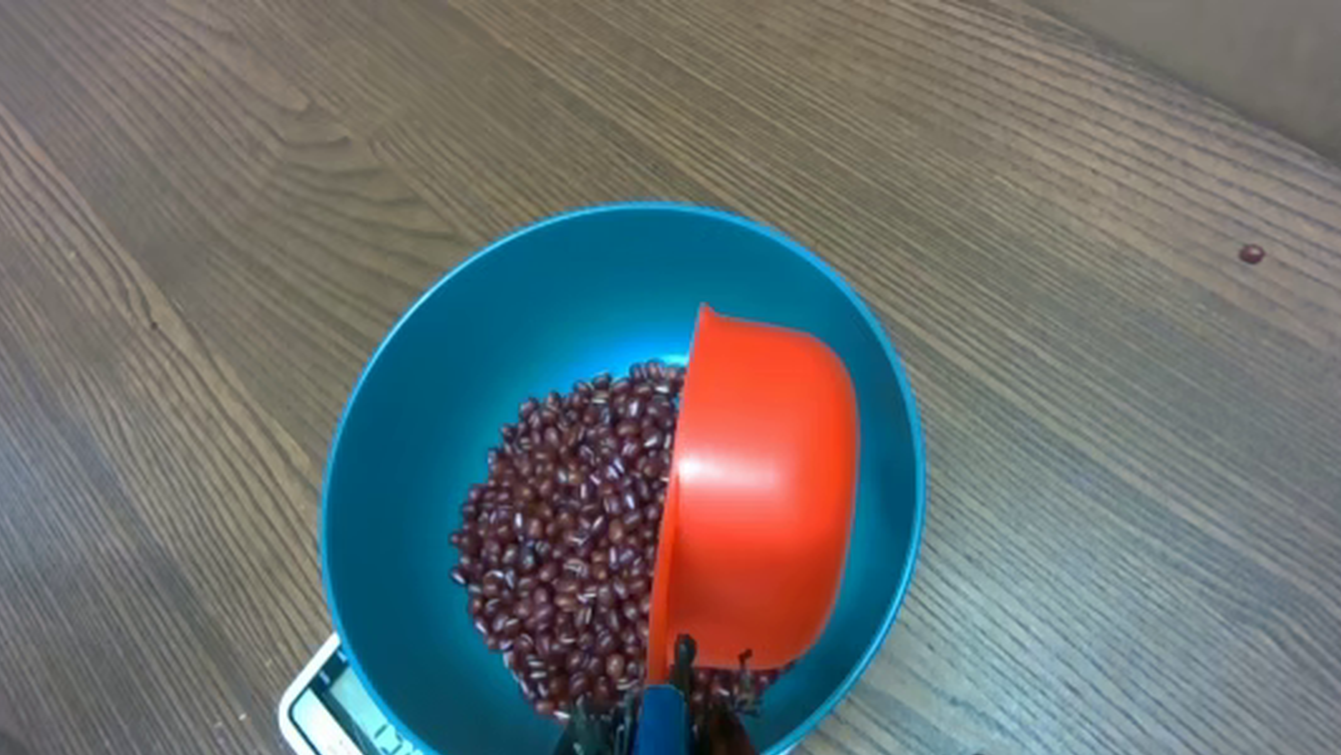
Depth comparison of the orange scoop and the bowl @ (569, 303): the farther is the bowl.
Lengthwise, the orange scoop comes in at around 55 mm.
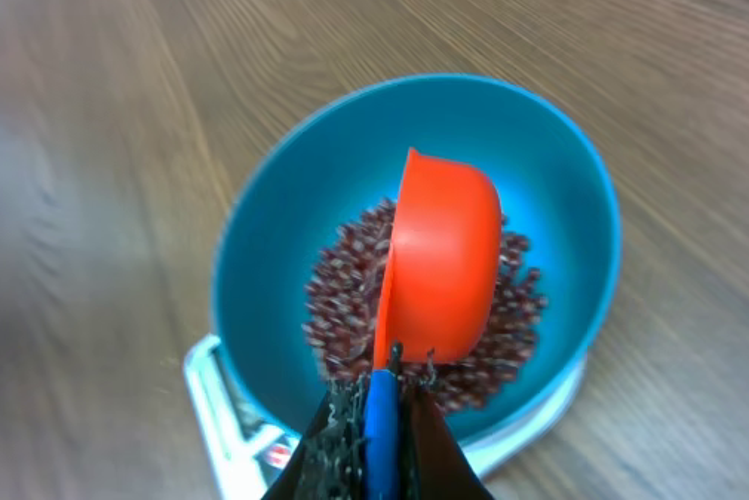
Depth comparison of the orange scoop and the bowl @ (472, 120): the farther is the bowl.
